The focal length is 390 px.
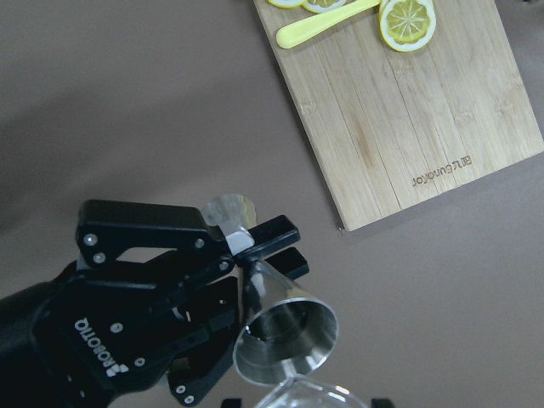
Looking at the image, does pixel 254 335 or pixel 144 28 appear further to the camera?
pixel 144 28

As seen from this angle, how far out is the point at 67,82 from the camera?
43.3 centimetres

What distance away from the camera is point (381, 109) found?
42.6 cm

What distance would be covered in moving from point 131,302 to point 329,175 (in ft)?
0.93

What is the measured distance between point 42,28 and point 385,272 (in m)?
0.47

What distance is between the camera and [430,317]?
0.47 m

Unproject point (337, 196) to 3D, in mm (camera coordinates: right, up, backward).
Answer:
(72, 6, -436)

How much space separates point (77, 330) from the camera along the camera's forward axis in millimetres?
190

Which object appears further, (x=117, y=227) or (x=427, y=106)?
(x=427, y=106)

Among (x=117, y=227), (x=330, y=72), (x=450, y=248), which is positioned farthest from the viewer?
(x=450, y=248)

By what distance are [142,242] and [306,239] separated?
0.29 metres

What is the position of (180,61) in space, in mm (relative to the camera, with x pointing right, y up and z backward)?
(-102, 156, -433)

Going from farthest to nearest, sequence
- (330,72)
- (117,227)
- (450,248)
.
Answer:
(450,248)
(330,72)
(117,227)

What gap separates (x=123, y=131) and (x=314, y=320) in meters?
0.34

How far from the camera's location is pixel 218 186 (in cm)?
44.8

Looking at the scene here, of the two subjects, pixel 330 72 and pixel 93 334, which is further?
pixel 330 72

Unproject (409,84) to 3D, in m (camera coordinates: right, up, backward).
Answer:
(0.147, 0.128, -0.424)

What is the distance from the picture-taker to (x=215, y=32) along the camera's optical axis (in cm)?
43.1

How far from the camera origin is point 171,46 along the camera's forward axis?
0.43 meters

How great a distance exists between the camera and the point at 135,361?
203 millimetres

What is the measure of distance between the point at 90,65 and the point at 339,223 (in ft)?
1.08

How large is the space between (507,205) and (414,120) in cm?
15.3

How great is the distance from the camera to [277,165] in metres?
0.45
